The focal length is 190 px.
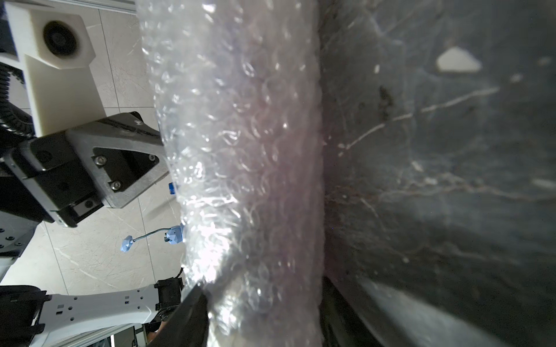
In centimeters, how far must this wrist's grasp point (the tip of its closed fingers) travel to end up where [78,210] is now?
16.7

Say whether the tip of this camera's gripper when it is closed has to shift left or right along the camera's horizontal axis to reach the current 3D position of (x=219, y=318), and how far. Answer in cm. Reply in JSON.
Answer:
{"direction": "left", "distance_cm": 1.9}

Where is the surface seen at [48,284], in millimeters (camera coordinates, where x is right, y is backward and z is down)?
(-737, -650, 348)

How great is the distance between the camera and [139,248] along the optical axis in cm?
75.2

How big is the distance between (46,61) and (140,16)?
0.115 m

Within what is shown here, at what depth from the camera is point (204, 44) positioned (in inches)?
2.28

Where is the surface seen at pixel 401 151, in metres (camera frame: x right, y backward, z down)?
(0.043, -0.064, -0.007)

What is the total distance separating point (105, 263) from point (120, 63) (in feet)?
2.151

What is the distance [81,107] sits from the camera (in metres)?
0.165

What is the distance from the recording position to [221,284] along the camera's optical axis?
0.240ft

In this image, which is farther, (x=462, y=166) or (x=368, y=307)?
(x=368, y=307)

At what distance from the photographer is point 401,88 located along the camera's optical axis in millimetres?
61

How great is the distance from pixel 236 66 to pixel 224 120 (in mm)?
15

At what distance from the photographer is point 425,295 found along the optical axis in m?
0.064

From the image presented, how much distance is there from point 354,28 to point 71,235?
0.938 meters

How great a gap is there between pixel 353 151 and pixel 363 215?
0.083 ft

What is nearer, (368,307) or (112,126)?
(368,307)

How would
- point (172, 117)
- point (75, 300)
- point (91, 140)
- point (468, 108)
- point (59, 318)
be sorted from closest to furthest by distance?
1. point (468, 108)
2. point (172, 117)
3. point (91, 140)
4. point (59, 318)
5. point (75, 300)

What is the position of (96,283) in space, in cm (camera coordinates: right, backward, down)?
(-62.8, -71.0, 37.4)

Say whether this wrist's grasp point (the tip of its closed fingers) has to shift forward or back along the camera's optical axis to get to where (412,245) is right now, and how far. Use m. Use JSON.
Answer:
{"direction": "back", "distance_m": 0.030}

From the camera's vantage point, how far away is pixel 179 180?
7.6 cm

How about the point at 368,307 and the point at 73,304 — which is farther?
the point at 73,304

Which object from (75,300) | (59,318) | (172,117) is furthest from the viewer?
(75,300)

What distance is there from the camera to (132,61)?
645 millimetres

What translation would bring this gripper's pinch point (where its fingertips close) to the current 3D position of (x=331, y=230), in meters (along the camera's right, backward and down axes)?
(0.031, -0.003, -0.024)

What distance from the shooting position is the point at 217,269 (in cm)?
7.3

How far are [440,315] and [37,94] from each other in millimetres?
248
